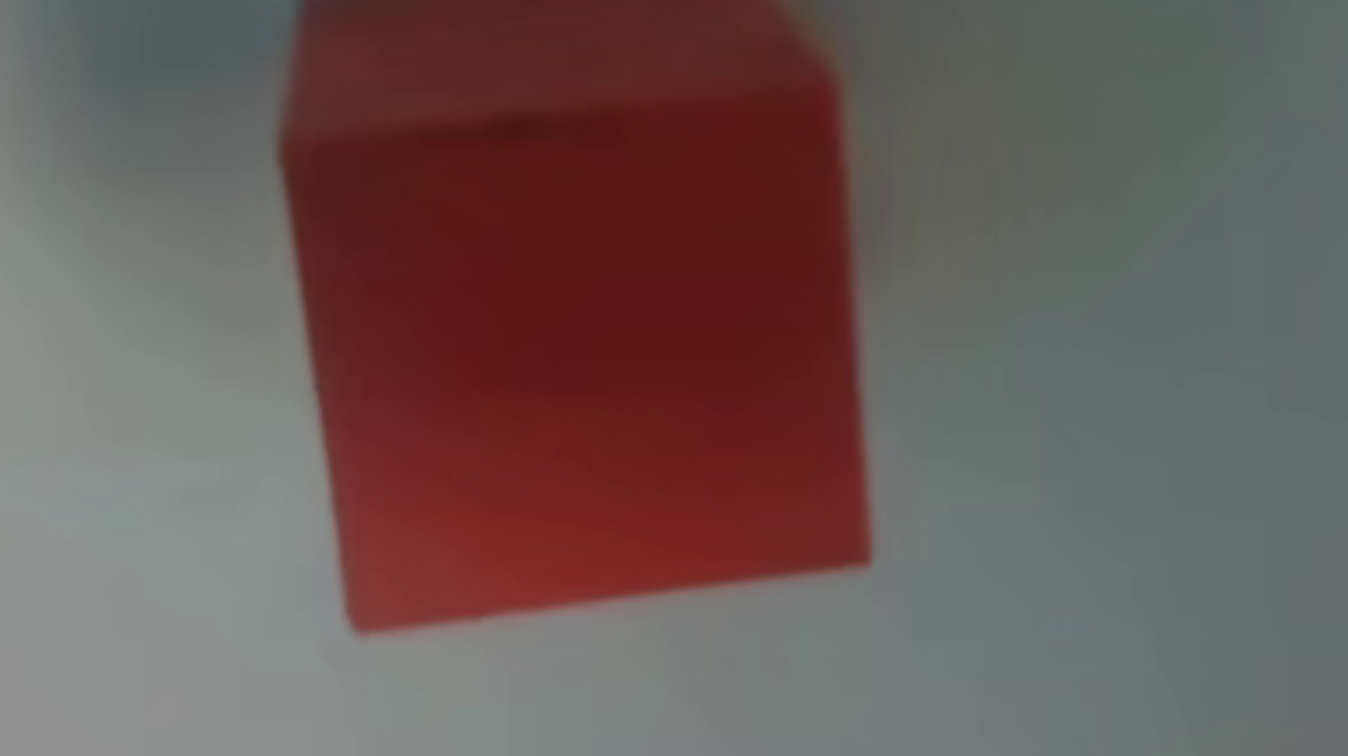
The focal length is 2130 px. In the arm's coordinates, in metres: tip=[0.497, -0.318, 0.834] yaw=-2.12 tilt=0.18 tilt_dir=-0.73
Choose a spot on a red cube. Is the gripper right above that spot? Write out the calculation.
Red cube: at (575, 288)
Spot straight below the gripper: (599, 411)
Offset right in the image ≈ -0.001 m
Offset up in the image ≈ 0.010 m
Image right, in the arm's axes = (cos(yaw), sin(yaw)) = (cos(-2.12), sin(-2.12)) = (-0.522, -0.853)
Image up, in the arm's axes = (-sin(yaw), cos(yaw)) = (0.853, -0.522)
Move = offset right × image right + offset up × image up = -0.001 × (-0.522, -0.853) + 0.010 × (0.853, -0.522) = (0.009, -0.004) m
New position = tip + move = (0.497, -0.318) + (0.009, -0.004) = (0.506, -0.322) m
Distance to move = √(0.009² + (-0.004)²) = 0.010 m
Lined up (within 0.02 m)? 0.010 < 0.02, so yes
